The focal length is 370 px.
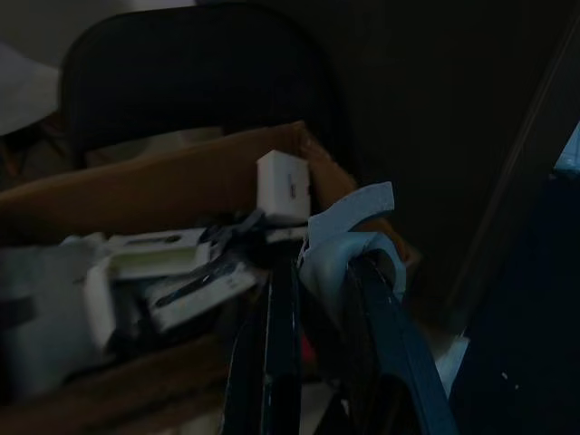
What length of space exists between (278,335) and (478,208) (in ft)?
2.159

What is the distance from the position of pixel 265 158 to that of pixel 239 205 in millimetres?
95

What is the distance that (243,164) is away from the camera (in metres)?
0.559

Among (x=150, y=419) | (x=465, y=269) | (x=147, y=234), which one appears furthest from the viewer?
(x=465, y=269)

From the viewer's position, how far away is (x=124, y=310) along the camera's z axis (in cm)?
42.5

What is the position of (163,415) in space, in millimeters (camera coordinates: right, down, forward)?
(-124, 200, 355)

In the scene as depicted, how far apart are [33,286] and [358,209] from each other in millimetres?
472

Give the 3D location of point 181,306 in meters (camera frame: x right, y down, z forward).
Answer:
(-0.123, 0.108, 0.411)

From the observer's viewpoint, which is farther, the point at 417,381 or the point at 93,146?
the point at 93,146

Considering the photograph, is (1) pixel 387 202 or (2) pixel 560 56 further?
(2) pixel 560 56

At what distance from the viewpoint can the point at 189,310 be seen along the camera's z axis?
1.329 ft

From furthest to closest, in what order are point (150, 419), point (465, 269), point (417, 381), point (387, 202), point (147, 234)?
point (465, 269), point (147, 234), point (150, 419), point (387, 202), point (417, 381)

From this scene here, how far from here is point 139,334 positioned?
1.307 feet

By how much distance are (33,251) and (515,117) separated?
682 mm

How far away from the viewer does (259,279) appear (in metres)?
0.436

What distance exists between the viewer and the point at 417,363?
6.7 cm

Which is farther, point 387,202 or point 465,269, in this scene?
point 465,269

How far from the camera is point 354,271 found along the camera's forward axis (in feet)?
0.283

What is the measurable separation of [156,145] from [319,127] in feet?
0.861

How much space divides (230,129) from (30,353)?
39.0 centimetres

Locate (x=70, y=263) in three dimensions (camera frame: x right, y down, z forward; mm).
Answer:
(-285, 68, 470)

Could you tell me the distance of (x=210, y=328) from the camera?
40.2 centimetres

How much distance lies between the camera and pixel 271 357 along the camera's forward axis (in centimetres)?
6.7
